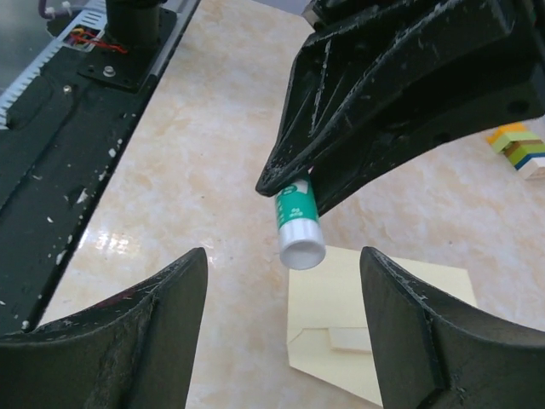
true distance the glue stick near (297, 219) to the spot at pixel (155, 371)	82 millimetres.
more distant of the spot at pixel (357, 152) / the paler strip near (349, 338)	The paler strip near (349, 338).
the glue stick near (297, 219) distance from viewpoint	155 millimetres.
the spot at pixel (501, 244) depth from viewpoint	469 millimetres.
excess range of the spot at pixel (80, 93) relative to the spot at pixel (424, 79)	265 millimetres.
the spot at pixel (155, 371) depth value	92 millimetres.
